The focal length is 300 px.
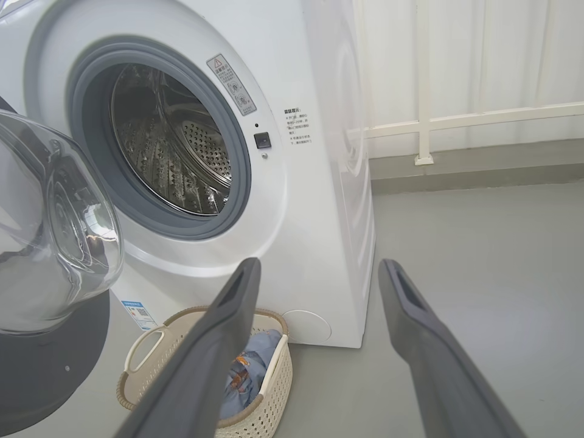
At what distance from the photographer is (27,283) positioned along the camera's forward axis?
0.321m

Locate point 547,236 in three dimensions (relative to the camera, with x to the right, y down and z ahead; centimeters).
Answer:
(65.7, 4.7, 72.2)

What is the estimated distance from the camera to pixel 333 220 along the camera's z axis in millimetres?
427

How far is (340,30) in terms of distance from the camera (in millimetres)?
441

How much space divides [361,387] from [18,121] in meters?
0.619

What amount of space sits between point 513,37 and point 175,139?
1.059m

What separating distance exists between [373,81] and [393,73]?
0.073 m

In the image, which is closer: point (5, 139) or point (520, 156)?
point (5, 139)

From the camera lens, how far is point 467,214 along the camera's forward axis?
2.932 ft

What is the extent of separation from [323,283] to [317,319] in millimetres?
96

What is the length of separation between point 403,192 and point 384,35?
21.48 inches

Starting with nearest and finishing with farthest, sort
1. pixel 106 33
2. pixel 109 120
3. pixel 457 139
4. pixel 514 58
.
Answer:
pixel 106 33 → pixel 109 120 → pixel 514 58 → pixel 457 139

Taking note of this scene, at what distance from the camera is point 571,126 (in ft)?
3.234

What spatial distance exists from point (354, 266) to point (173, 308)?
41.7 centimetres

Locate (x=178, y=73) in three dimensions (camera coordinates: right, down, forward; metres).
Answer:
(-0.149, -0.190, 0.397)

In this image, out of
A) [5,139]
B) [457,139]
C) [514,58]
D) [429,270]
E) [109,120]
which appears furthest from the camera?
[457,139]

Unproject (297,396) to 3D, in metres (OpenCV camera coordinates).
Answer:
(0.009, 0.320, 0.533)

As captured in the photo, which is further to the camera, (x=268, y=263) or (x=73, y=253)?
(x=268, y=263)

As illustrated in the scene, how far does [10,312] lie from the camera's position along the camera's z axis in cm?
30.9

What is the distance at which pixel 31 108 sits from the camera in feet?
1.605

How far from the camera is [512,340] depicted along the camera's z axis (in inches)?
20.36

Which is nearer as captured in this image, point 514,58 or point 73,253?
point 73,253

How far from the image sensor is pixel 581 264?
2.029 ft
